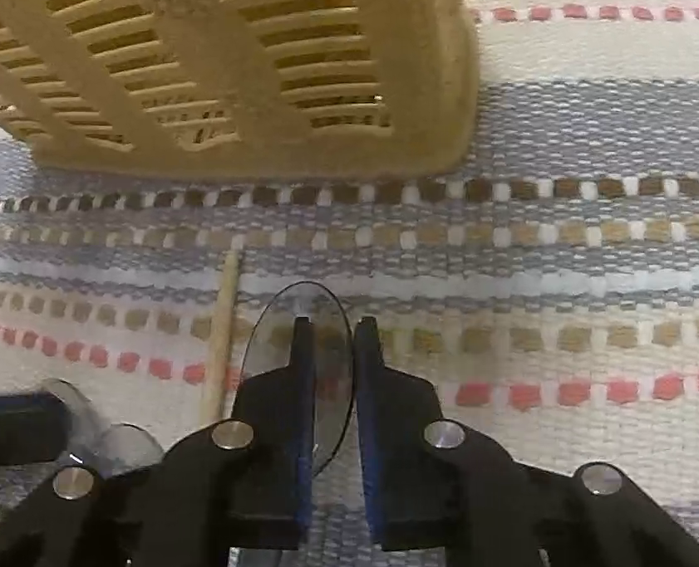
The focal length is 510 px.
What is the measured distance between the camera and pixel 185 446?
79 millimetres

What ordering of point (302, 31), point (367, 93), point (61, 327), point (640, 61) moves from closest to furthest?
1. point (302, 31)
2. point (367, 93)
3. point (640, 61)
4. point (61, 327)

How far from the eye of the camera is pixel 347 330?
139 mm

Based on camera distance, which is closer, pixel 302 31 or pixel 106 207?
pixel 302 31

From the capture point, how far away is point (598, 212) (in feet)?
0.427

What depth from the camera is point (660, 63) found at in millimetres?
136

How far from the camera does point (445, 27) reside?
102mm

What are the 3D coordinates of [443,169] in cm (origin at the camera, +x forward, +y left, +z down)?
(14.5, -2.7, -3.3)

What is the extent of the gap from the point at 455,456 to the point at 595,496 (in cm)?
2.4

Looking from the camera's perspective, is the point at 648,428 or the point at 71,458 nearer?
the point at 648,428

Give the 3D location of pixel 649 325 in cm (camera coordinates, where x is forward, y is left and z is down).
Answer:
(11.8, -7.8, 1.3)

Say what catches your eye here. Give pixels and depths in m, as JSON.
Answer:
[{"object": "wooden chopstick", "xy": [221, 338], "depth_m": 0.147}, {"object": "striped mat", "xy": [628, 138], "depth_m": 0.133}]

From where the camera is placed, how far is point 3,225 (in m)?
0.190

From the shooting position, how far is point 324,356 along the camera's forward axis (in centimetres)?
13.9

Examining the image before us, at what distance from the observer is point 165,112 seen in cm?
12.9

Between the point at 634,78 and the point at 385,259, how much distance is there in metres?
0.101

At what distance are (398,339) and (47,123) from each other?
138 mm

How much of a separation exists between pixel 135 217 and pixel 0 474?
11.6cm
